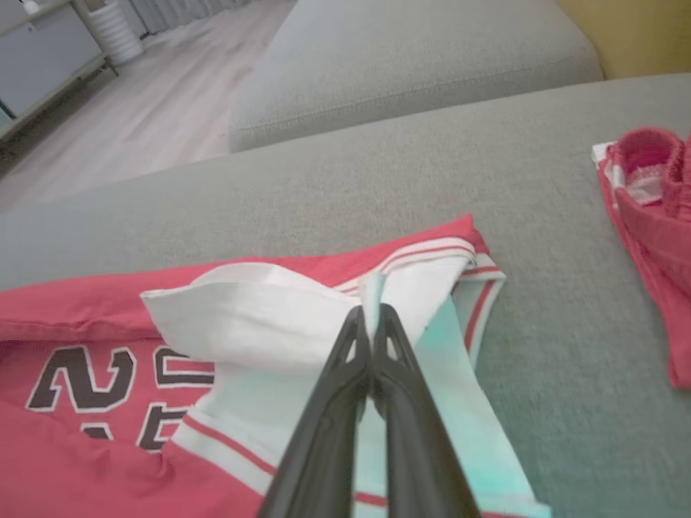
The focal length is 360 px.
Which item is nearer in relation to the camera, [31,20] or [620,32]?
[620,32]

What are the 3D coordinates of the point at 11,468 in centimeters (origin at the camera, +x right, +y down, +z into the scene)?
(-17.9, 11.2, 18.2)

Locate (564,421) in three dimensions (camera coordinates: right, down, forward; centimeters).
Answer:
(9.0, 6.7, 13.5)

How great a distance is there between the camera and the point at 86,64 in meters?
2.431

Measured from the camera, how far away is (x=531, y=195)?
22.2cm

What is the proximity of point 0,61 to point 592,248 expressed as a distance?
8.986 feet

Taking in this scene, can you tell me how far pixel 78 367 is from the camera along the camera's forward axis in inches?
8.82

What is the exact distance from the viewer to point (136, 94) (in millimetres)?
2181

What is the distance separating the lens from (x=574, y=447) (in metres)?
0.128

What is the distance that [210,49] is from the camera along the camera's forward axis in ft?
8.013

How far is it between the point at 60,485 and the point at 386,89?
1.660 ft

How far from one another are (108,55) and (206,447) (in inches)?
129.73

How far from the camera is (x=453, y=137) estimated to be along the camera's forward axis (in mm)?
298

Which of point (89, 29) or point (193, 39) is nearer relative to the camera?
point (89, 29)

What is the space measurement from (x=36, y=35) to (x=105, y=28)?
2.304 ft

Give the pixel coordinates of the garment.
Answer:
(245, 316)

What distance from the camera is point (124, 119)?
1916 mm
